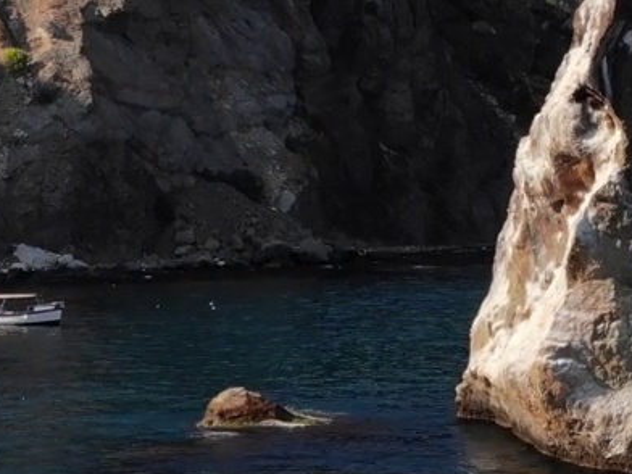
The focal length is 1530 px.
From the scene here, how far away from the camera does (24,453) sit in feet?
132

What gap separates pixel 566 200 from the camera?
129 ft

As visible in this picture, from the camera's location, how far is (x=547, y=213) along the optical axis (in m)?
40.0

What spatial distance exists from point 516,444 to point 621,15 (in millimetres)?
11647

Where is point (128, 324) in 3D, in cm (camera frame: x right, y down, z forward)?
(-830, 389, 6868)

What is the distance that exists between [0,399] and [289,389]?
9302mm

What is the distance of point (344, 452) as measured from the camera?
40.3 meters

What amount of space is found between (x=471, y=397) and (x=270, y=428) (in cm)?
585

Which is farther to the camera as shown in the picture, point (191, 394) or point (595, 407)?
point (191, 394)

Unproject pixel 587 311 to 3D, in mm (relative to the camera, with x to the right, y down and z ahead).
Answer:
(6708, 1847, 37498)

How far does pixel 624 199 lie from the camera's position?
37.4 m

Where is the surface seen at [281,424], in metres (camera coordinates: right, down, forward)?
(-0.96, 5.34, 43.92)

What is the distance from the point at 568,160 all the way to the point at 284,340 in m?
26.1

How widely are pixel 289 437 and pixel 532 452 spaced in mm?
6878

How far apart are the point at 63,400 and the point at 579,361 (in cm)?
1818

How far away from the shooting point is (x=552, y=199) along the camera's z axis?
3974 centimetres

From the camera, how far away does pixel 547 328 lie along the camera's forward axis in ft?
126

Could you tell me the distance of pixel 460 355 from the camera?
58819mm

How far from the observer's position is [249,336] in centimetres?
6453
